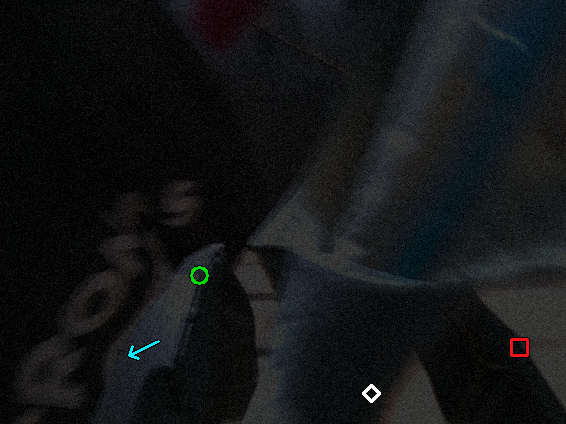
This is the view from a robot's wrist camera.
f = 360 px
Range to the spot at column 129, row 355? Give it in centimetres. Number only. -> 7.1
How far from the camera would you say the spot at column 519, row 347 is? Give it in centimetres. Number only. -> 7.2
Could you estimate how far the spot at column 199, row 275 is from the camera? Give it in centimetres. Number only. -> 9.0
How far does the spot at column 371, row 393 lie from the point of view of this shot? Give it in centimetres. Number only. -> 6.3
